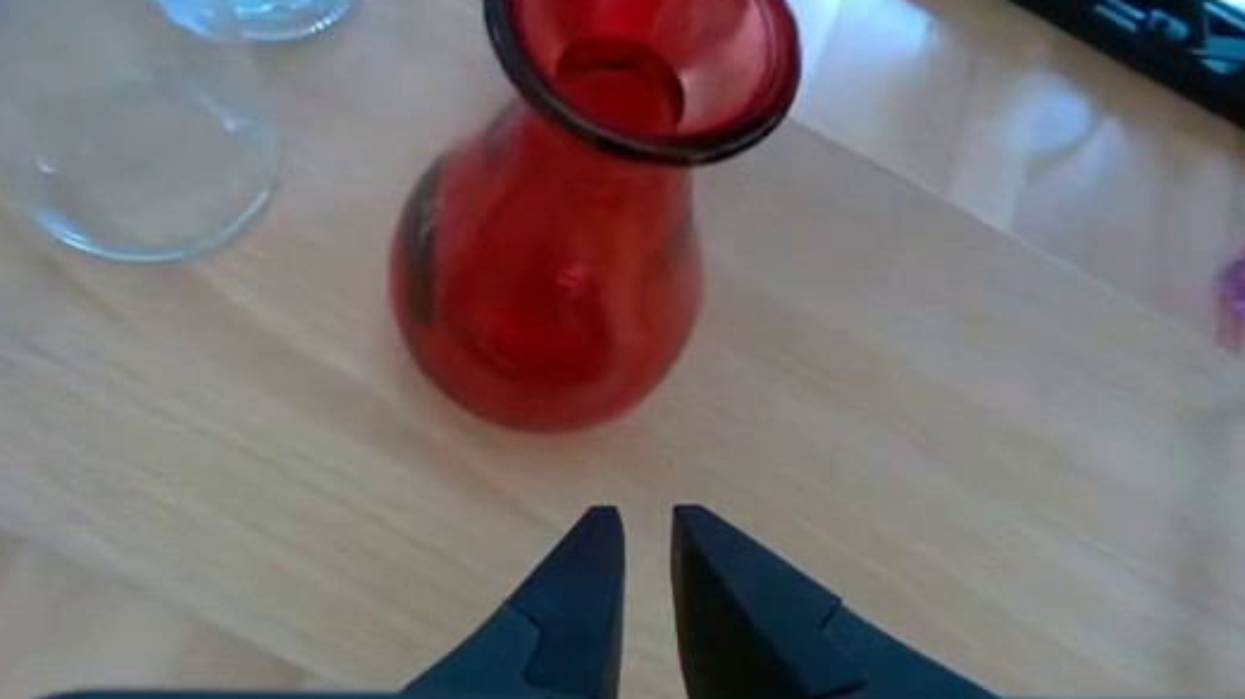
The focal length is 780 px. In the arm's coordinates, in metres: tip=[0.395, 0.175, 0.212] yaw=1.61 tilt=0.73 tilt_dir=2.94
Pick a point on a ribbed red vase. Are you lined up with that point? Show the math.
Ribbed red vase: pixel (544, 273)
Spot straight below the gripper: (549, 593)
Error right in the image ≈ -0.011 m
Error up in the image ≈ 0.049 m
Image right, in the arm's axes = (cos(yaw), sin(yaw)) = (cos(1.61), sin(1.61)) = (-0.039, 0.999)
Image up, in the arm's axes = (-sin(yaw), cos(yaw)) = (-0.999, -0.039)
Move = error right × image right + error up × image up = -0.011 × (-0.039, 0.999) + 0.049 × (-0.999, -0.039) = (-0.049, -0.013) m
New position = tip + move = (0.395, 0.175) + (-0.049, -0.013) = (0.346, 0.162) m
Length of the move = √((-0.049)² + (-0.013)²) = 0.051 m
Lined up (within 0.02 m)? 0.051 ≥ 0.02, so no
